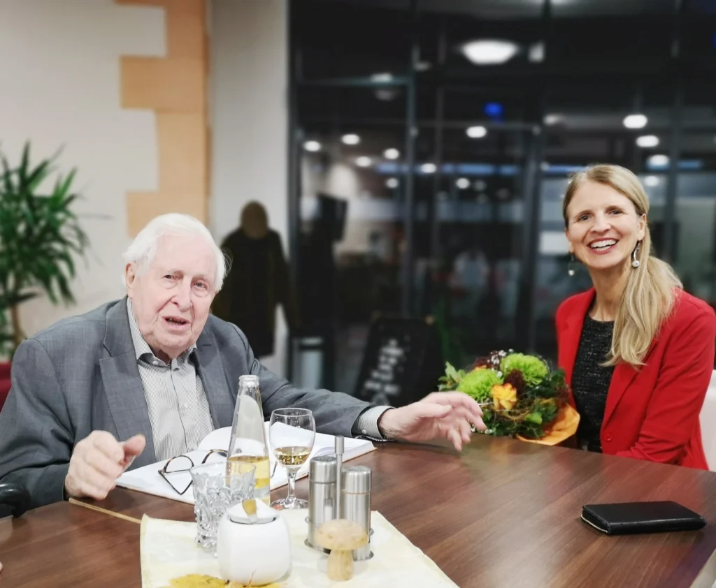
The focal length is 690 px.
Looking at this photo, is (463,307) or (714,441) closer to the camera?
(714,441)

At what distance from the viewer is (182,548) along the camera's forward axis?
1113 millimetres

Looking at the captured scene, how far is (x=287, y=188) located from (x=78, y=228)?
67.5 inches

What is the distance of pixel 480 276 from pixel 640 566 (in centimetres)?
435

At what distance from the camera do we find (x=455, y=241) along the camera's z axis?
17.8 feet

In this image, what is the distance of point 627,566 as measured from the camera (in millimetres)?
1113

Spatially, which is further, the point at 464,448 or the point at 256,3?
the point at 256,3

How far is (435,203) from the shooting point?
544cm

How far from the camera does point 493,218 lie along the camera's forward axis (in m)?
5.35

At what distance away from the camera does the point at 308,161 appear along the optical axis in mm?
5520

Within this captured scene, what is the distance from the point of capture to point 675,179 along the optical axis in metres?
4.86

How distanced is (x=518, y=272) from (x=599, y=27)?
73.0 inches

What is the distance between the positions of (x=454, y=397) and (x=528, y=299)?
3.78 meters

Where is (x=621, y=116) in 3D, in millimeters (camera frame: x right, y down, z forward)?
(1911, -1292, 5000)

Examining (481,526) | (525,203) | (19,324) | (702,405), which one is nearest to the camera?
(481,526)

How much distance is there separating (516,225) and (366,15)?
6.58 ft

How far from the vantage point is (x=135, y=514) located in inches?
50.1

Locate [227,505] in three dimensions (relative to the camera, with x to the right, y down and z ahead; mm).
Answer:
(-211, 343, 1117)

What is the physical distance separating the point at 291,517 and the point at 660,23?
4788 millimetres

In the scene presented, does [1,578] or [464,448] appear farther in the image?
[464,448]

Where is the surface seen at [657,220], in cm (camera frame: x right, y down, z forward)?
(214, -53, 493)

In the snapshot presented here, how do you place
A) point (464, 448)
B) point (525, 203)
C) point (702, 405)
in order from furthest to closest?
point (525, 203), point (702, 405), point (464, 448)

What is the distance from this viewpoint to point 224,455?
153 centimetres
